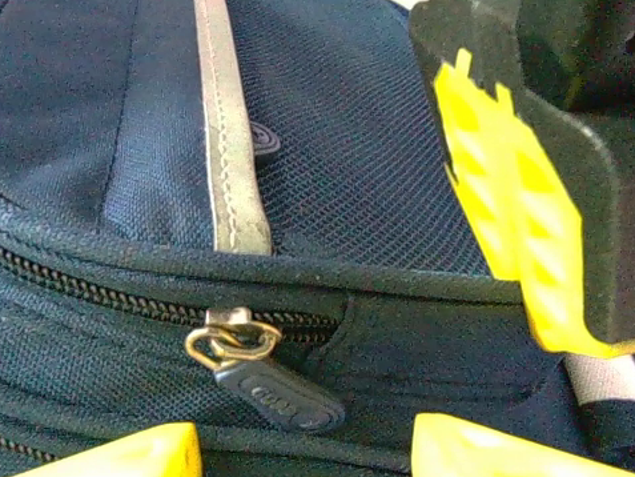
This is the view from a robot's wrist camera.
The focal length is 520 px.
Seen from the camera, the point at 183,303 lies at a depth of 9 centimetres.
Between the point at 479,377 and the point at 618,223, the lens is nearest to the point at 618,223.
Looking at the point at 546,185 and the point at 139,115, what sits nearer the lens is the point at 546,185.
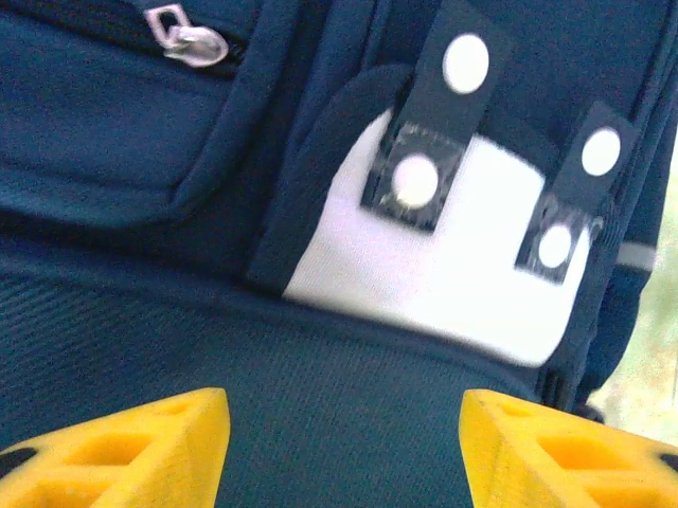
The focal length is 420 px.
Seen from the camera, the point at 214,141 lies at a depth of 10 centimetres.
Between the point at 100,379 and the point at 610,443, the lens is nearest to the point at 610,443.
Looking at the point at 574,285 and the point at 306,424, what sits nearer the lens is the point at 306,424.
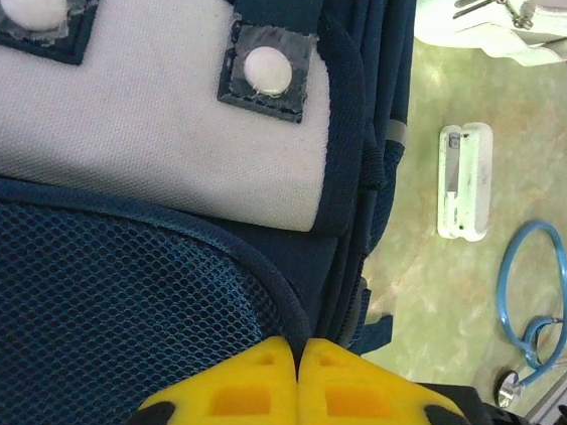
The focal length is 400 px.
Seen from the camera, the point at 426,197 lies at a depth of 36 centimetres.
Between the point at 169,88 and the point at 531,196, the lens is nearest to the point at 169,88.
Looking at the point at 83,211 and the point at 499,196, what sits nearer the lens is the point at 83,211.
